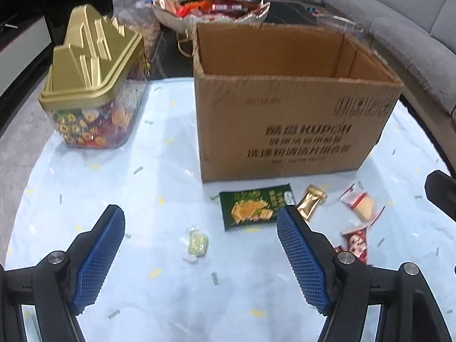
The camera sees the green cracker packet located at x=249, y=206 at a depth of 27 centimetres.
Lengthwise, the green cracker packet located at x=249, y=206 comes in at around 8 centimetres.
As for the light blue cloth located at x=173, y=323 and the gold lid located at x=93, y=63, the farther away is the gold lid.
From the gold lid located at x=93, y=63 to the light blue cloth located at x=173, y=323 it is 32 centimetres.
